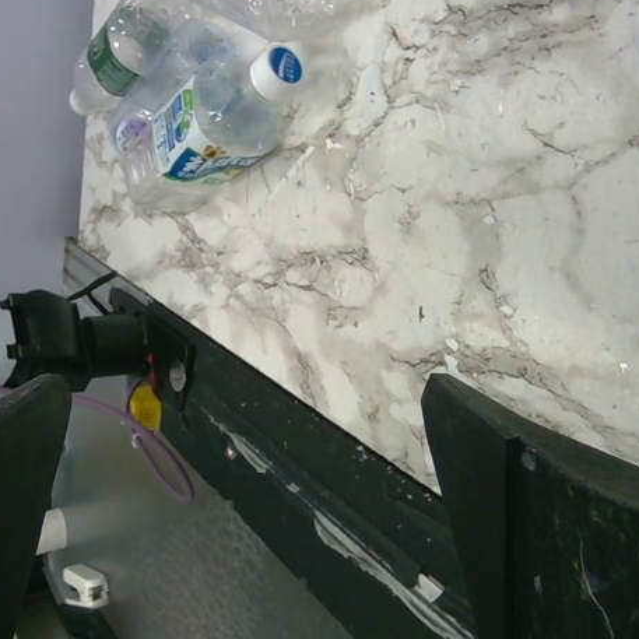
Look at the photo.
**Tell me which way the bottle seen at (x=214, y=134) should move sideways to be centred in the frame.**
Right

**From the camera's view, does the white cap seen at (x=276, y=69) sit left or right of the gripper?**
Right

